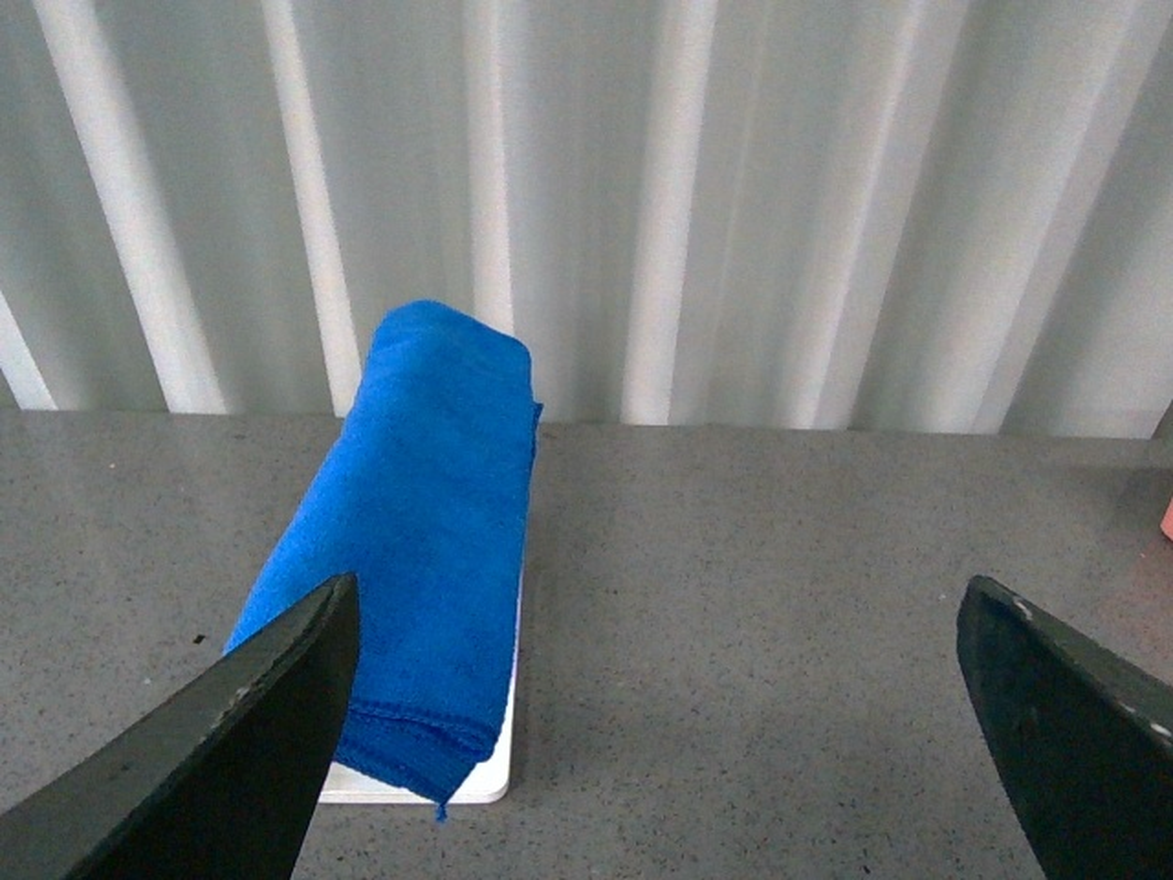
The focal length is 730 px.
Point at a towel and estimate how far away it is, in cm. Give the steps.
Pixel: (431, 532)
Edge pixels: (306, 494), (517, 596)
Size in the image = √((517 − 306)² + (596 − 494)²) = 234 px
Physical size ≈ 10.7 cm
Depth = focal length × physical size ÷ size in the image = 730 × 10.7 ÷ 234 = 33.4 cm
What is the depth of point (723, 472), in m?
0.645
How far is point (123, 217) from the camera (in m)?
0.573
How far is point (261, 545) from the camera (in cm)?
53.2
